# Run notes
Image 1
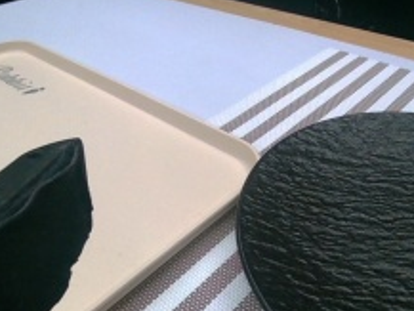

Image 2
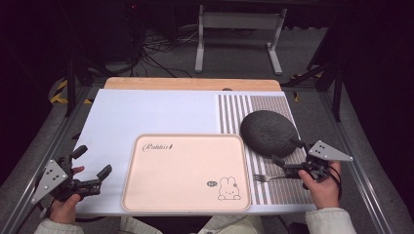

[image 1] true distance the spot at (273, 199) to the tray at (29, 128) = 21.7 cm
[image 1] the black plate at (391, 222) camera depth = 22.5 cm
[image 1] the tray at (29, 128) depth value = 34.6 cm
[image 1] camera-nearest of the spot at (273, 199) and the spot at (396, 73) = The spot at (273, 199)
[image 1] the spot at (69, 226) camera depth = 8.2 cm
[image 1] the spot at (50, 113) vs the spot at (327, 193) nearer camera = The spot at (327, 193)
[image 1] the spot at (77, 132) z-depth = 33.5 cm
